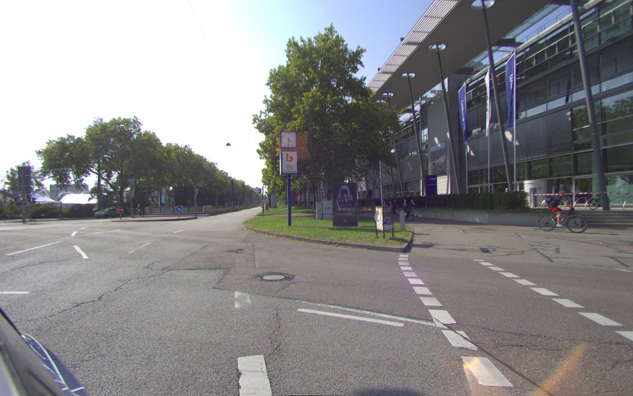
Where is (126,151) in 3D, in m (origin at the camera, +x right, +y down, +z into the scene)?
(-31.53, -7.40, 55.96)

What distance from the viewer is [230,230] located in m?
19.4

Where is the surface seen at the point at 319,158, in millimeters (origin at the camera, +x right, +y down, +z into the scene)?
(658, -3219, 28299)

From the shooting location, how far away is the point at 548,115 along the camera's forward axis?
31.0 m

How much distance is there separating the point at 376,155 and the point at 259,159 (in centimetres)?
1104

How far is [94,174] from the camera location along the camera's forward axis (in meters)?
56.5

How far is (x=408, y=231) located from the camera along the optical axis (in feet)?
49.9

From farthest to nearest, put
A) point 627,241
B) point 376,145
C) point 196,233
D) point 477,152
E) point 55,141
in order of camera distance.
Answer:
1. point 55,141
2. point 477,152
3. point 376,145
4. point 196,233
5. point 627,241

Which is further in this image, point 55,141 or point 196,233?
point 55,141

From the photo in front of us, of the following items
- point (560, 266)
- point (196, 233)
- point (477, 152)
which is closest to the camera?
point (560, 266)

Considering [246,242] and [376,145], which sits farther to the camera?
[376,145]

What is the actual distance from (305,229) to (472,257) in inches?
352

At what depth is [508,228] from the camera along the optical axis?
15839 mm

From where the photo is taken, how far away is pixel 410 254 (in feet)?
33.5

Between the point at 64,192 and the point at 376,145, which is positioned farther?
the point at 64,192

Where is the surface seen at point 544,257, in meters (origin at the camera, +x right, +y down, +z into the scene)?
(6.43, 1.62, 9.09)

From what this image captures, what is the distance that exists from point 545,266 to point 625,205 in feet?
62.4

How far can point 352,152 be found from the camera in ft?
91.3

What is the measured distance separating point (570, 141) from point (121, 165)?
65268 mm

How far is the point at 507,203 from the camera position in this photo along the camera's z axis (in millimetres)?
18943

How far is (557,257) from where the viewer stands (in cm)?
910

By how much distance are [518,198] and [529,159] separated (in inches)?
708

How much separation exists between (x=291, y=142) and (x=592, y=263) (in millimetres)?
14034
